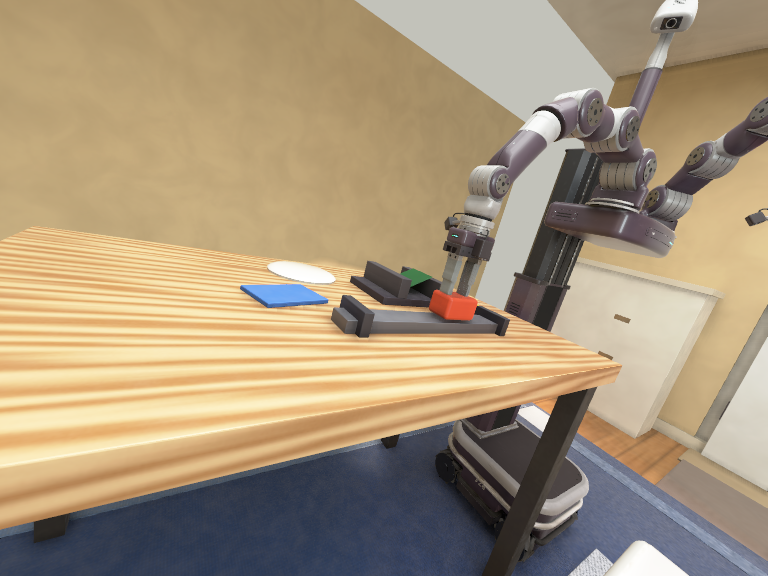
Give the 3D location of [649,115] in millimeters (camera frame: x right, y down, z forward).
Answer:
(2179, -1416, 2543)

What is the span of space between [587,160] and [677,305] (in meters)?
1.649

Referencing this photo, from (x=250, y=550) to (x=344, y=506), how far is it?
31.2cm

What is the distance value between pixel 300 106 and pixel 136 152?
4.800 feet

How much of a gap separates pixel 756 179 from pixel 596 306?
1240 mm

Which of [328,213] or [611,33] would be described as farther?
[328,213]

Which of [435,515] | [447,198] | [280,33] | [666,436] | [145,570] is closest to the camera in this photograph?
[145,570]

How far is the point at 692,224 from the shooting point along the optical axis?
7.477 feet

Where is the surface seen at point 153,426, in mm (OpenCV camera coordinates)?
(-180, 108, 242)

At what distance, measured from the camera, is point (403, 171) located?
3.869m

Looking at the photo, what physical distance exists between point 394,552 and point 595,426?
1859 millimetres

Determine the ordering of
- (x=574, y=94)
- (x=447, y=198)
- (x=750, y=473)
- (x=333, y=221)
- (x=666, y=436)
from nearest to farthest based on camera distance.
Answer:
1. (x=574, y=94)
2. (x=750, y=473)
3. (x=666, y=436)
4. (x=333, y=221)
5. (x=447, y=198)

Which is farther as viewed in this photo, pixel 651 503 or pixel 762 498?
pixel 762 498

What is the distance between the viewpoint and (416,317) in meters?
0.625

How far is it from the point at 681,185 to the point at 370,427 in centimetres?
126.9

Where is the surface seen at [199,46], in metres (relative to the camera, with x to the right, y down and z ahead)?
(-1.492, -1.953, 2.506)

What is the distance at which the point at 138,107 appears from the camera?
2432mm

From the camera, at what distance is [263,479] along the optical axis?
3.577 feet

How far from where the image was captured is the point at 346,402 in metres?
0.335

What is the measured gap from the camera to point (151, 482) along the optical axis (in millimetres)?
238

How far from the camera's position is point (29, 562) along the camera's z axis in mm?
730

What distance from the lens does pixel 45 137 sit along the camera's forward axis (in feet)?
7.312

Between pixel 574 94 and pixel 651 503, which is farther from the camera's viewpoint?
pixel 651 503
